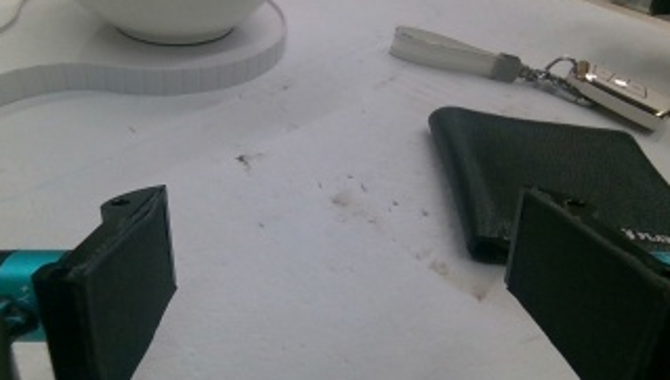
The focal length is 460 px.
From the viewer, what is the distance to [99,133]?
0.694 feet

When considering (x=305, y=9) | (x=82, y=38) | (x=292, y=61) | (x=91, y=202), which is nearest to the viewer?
(x=91, y=202)

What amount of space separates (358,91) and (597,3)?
0.403 meters

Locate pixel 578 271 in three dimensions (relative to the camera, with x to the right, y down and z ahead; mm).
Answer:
(45, 15, 87)

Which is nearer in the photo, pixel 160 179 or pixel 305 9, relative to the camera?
pixel 160 179

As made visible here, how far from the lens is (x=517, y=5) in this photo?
479 mm

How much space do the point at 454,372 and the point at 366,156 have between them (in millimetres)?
117

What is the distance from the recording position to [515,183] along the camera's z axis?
8.40 inches

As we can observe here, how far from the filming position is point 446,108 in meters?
0.254

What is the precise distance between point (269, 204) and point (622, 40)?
413 millimetres

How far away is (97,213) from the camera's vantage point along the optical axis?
174 millimetres

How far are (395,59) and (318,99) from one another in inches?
3.49

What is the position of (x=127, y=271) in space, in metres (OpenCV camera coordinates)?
(-0.037, 0.015, 0.078)

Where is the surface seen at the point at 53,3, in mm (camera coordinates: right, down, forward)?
(-182, -121, 284)

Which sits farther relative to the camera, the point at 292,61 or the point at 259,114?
the point at 292,61

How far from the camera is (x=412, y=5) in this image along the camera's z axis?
42.7cm

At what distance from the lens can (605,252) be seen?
8.0cm

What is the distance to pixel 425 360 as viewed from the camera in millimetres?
152

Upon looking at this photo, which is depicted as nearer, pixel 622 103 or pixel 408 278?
pixel 408 278

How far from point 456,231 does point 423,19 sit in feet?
0.849

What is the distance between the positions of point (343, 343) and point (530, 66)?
296mm

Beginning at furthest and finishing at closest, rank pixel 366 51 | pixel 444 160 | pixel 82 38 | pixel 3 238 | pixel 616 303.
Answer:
pixel 366 51 → pixel 82 38 → pixel 444 160 → pixel 3 238 → pixel 616 303

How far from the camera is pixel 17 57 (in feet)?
0.742
